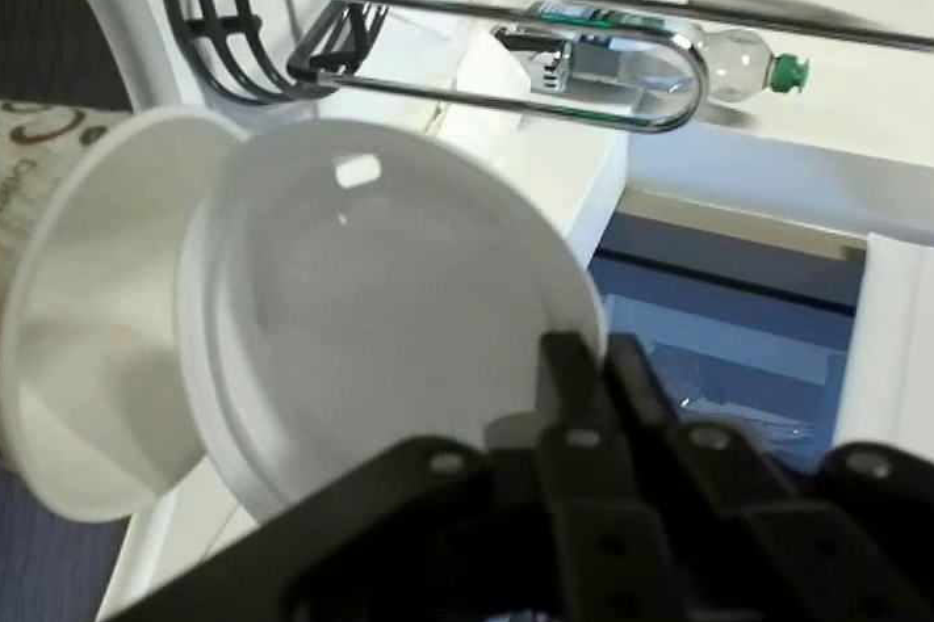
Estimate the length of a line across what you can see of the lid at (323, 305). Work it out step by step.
True size ≈ 8.1 cm
Endpoints: (180, 355), (552, 228)
Size in pixels = √((552 − 180)² + (355 − 228)²) = 393 px
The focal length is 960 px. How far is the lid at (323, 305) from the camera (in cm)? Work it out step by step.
Distance = focal length × true size / size in pixels = 960 × 8.1 / 393 = 19.8 cm
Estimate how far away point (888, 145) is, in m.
0.754
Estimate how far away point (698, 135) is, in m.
0.800
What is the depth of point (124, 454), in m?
0.225
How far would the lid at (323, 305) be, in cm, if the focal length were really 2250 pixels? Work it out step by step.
Distance = focal length × true size / size in pixels = 2250 × 8.1 / 393 = 46.4 cm
